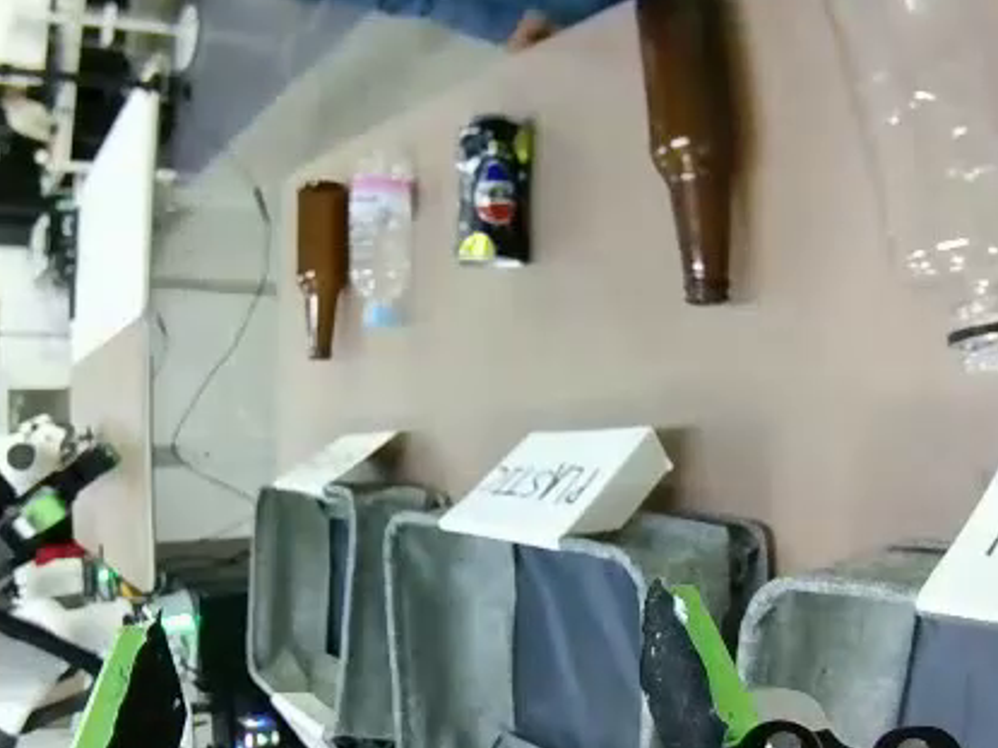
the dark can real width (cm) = 5
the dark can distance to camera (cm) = 63
